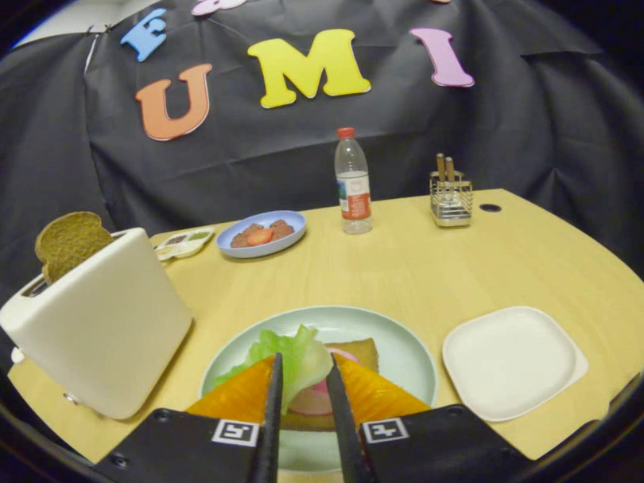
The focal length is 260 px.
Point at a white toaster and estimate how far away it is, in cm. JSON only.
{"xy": [110, 298], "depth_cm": 17.5}
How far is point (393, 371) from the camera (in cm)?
19.1
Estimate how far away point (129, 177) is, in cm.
75.5
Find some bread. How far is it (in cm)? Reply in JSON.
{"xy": [297, 422], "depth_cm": 13.6}
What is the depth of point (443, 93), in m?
0.623
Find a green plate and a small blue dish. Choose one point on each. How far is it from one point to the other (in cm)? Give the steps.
Green plate: at (347, 324), depth ≈ 25.6 cm
Small blue dish: at (265, 219), depth ≈ 66.4 cm
Gap in the image plane ≈ 22.8 cm
Depth gap = 66.4 - 25.6 = 40.8 cm
Distance = sqrt(gap in the image plane^2 + depth gap^2) = sqrt(22.8^2 + 40.8^2) = 46.7 cm
